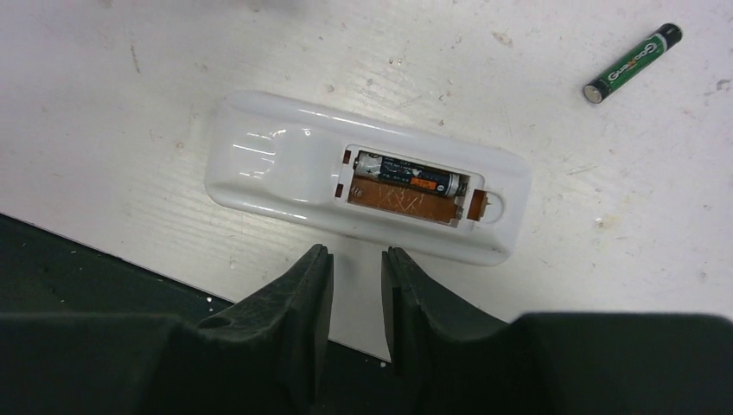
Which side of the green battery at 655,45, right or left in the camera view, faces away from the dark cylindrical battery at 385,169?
right
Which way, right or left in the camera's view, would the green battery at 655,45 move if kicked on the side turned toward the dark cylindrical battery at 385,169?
right
